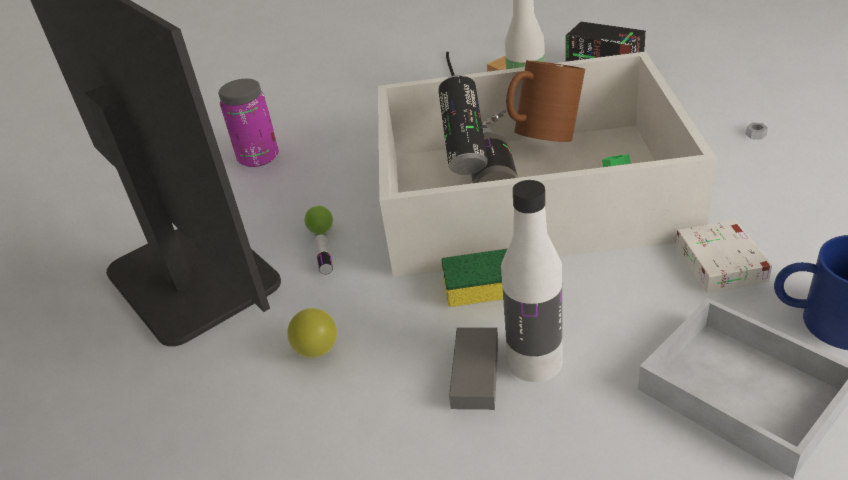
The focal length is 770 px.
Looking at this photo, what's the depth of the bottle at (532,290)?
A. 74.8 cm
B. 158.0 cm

A

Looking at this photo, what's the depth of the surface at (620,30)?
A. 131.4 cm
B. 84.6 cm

A

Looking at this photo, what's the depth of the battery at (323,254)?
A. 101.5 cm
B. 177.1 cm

A

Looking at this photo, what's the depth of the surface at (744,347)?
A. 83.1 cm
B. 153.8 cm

A

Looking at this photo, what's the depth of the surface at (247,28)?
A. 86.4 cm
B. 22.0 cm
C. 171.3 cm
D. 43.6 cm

C

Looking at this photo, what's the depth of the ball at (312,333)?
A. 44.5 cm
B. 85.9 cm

B

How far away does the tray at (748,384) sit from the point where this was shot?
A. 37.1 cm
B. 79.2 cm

B

